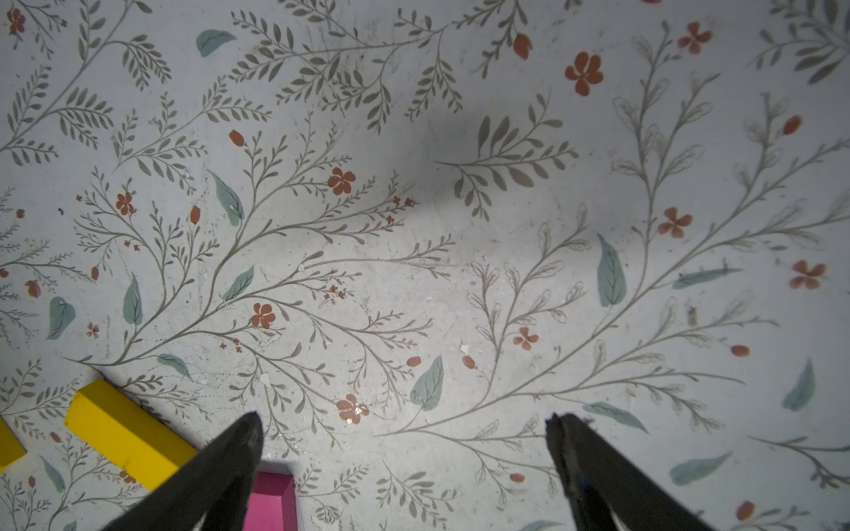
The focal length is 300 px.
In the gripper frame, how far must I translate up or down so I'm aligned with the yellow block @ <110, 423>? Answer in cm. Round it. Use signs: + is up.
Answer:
-8
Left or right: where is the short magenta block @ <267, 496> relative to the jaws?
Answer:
left
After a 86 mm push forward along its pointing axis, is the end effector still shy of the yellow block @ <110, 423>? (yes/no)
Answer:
no
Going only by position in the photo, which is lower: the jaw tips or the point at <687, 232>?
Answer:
the jaw tips
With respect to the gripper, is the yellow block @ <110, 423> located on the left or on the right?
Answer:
left
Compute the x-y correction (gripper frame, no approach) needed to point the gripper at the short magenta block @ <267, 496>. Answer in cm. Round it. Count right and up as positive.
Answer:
[-9, -11]
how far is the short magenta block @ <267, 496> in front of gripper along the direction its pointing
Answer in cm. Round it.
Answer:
4
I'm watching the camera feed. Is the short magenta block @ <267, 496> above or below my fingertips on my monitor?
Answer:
below
